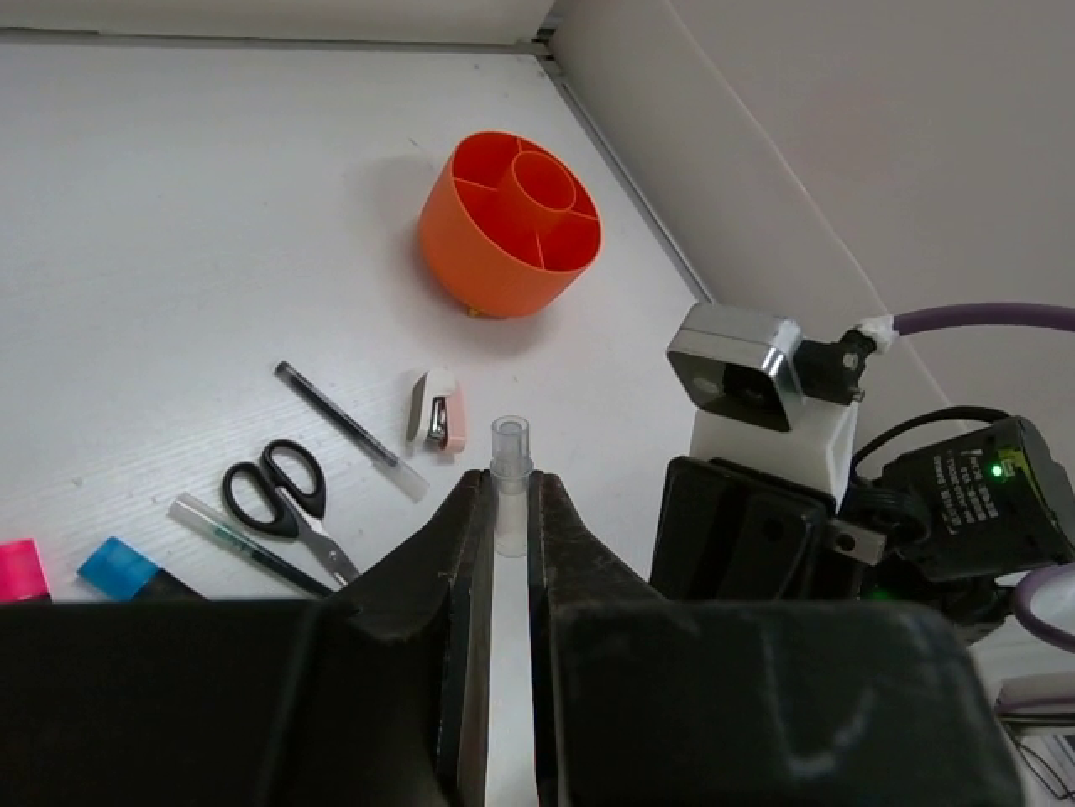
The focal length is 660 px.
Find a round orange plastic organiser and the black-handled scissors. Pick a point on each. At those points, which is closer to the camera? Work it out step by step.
Round orange plastic organiser: pixel (508, 227), depth ≈ 54.3 cm
Black-handled scissors: pixel (289, 501), depth ≈ 43.7 cm
Comparison: 43.7 < 54.3
Answer: black-handled scissors
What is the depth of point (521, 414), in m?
0.578
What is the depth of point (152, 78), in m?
0.524
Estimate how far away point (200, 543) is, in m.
0.402
